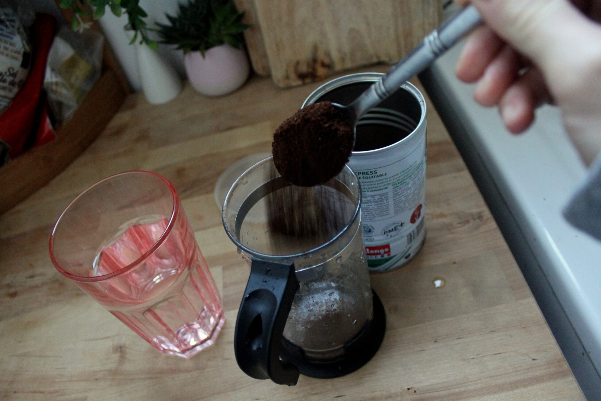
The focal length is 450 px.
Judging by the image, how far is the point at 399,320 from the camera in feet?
1.49

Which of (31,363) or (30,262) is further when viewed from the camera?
(30,262)

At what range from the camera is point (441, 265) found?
0.49 meters

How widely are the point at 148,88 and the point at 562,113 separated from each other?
25.7 inches

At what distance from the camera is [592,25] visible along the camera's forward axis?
229mm

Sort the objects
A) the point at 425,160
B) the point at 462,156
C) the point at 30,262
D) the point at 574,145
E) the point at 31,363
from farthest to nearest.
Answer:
the point at 462,156 → the point at 30,262 → the point at 31,363 → the point at 425,160 → the point at 574,145

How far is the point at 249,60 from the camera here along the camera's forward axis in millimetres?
756

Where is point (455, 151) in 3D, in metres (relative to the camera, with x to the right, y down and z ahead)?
(0.21, -0.07, 0.59)

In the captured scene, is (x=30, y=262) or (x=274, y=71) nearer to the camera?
(x=30, y=262)

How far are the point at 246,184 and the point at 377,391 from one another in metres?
0.22

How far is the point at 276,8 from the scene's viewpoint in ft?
2.03

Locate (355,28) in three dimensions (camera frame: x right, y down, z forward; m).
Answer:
(0.08, -0.25, 0.65)

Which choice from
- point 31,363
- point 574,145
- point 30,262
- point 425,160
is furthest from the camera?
point 30,262

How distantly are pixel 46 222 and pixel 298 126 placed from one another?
0.47 metres

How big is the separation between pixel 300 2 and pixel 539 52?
1.43 ft

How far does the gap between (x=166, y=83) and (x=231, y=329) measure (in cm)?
46

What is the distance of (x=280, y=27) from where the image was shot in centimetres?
64

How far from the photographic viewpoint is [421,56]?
0.91ft

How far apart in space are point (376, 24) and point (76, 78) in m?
0.47

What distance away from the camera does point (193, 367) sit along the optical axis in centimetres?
46

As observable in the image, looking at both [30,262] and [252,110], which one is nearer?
[30,262]

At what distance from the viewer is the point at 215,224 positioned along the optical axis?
58 cm

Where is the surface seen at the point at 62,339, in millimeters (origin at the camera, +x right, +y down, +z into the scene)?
(-270, 158, 506)
